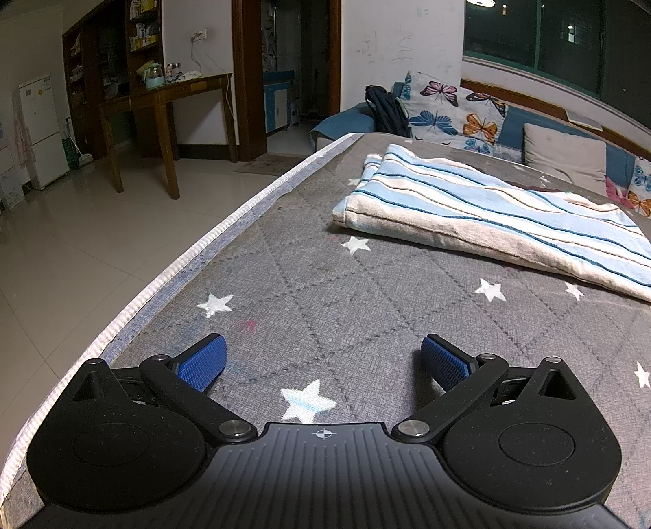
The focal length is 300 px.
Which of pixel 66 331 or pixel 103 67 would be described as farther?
pixel 103 67

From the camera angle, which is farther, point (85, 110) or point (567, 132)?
point (85, 110)

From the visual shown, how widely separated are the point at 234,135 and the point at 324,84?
4.744 ft

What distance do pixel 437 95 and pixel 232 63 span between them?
1.541 m

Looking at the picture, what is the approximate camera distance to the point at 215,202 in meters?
1.778

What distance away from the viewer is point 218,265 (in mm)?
210

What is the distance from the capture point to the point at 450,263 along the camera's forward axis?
213 millimetres

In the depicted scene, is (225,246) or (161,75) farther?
(161,75)

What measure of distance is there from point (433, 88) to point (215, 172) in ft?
5.504

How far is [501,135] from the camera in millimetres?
1384

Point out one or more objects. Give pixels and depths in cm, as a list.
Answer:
- dark wooden desk (162,97): 141.3 cm
- glossy pale tiled floor (81,243): 146.1 cm

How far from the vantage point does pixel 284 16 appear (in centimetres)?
282.2

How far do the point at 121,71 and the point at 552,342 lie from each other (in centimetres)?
487.1

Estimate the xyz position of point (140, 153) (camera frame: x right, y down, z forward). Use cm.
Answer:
(-202.7, -125.2, 273.1)

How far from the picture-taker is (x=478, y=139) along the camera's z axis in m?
1.383

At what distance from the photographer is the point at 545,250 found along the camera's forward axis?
19.3 cm

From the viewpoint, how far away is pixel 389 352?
0.152 metres

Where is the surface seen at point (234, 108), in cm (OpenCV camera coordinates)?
(-71.2, -126.2, 210.1)
